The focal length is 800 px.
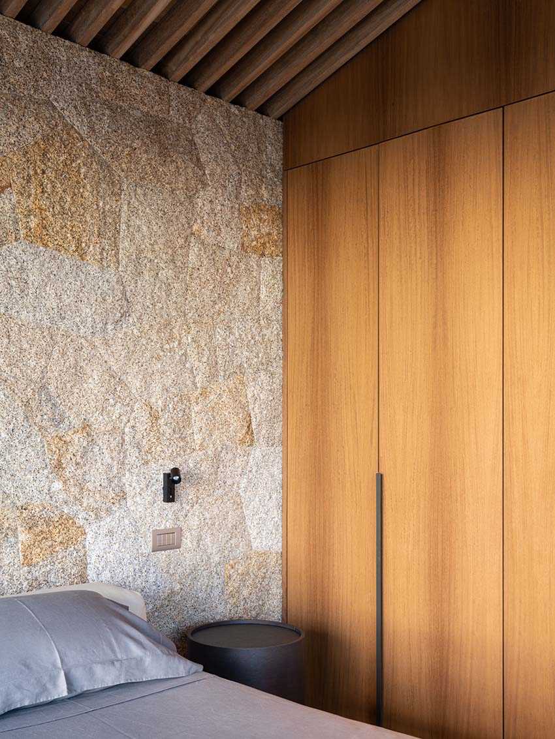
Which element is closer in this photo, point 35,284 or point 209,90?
point 35,284

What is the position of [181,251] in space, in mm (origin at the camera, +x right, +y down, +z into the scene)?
(-367, -450, 3051)

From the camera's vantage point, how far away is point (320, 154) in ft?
10.7

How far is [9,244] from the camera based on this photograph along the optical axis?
2.56 meters

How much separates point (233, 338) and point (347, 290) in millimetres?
490

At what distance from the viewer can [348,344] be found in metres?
3.12

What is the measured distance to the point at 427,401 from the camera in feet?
9.33

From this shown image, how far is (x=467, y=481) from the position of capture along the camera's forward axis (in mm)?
2727

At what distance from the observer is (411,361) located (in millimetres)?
2900

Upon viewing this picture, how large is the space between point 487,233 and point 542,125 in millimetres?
375

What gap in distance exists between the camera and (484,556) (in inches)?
105

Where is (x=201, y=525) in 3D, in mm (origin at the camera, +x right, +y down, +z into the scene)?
(-292, 599, 3076)

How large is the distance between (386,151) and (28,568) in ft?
6.36

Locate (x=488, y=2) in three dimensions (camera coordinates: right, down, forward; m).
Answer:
(0.71, -1.24, 2.71)

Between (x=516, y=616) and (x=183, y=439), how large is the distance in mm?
1319

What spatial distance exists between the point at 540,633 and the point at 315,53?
7.22 ft

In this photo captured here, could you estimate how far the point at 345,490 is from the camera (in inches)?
122

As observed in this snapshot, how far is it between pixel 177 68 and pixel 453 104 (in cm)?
102

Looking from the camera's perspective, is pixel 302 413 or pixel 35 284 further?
pixel 302 413

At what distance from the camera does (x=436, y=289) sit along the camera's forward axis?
9.28ft

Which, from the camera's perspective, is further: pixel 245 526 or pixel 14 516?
pixel 245 526
